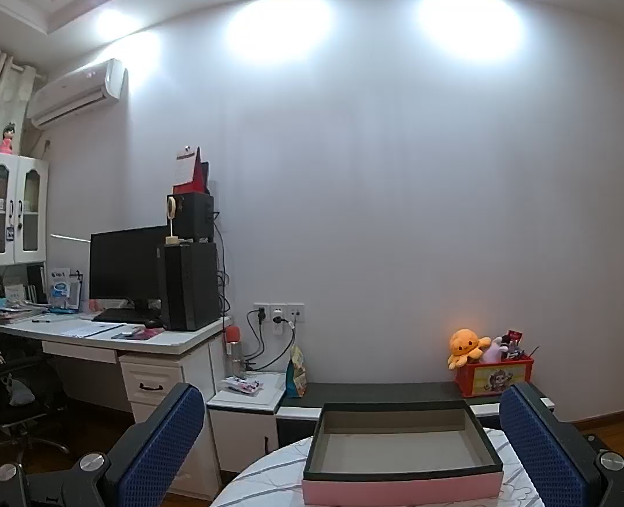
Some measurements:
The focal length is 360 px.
Query: Distance from the surface at column 176, row 300 to the surface at column 274, row 503?
Result: ~112 centimeters
Query: the depth at the pink box @ column 402, row 457? Don't guess: give 'absent' if it isn't shown.
Result: It's about 50 centimeters away.
